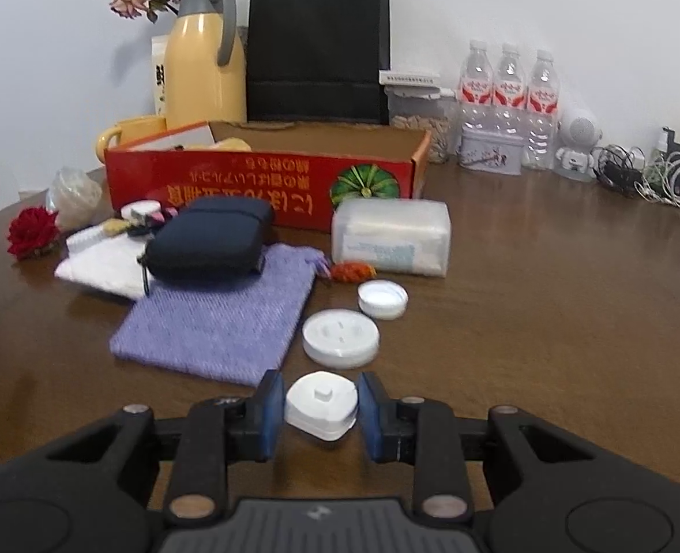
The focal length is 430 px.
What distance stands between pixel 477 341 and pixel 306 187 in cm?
20.0

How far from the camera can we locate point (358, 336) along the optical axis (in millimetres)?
224

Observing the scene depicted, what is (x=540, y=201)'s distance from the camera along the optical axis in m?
0.518

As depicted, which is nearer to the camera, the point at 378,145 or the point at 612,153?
the point at 378,145

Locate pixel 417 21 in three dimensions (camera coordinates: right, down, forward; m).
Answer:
(0.151, -0.479, 0.697)

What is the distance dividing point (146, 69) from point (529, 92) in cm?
84.7

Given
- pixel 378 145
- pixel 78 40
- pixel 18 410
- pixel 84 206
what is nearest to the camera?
pixel 18 410

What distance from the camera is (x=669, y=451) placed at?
15.1 cm

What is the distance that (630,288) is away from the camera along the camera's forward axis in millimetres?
303

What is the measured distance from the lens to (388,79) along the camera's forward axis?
0.617m

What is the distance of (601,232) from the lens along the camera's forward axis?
0.425 meters

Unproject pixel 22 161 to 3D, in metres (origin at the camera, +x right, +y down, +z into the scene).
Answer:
(-1.051, -0.386, 1.104)

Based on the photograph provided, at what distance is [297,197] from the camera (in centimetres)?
36.8

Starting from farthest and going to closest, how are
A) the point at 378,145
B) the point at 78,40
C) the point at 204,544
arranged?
the point at 78,40
the point at 378,145
the point at 204,544

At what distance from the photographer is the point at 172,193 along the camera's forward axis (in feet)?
1.307

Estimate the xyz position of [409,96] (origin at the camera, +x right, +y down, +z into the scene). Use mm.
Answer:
(112, -286, 638)

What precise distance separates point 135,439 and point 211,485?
0.076 ft

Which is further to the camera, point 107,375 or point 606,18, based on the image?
point 606,18

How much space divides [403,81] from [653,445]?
60.0 centimetres

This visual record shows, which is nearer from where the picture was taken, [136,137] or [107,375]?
[107,375]

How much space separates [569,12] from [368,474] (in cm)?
83.6

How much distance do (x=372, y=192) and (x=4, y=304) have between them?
309 mm

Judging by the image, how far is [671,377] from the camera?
0.199 m
